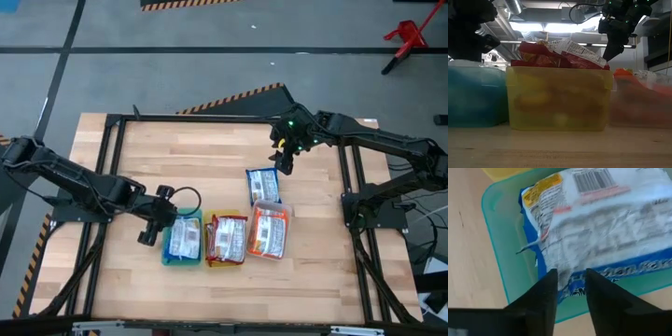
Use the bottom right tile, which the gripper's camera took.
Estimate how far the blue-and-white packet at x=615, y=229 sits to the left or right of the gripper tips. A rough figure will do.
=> Just about 3 cm right.
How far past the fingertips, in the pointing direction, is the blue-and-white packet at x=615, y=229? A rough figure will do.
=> Looks like 2 cm.
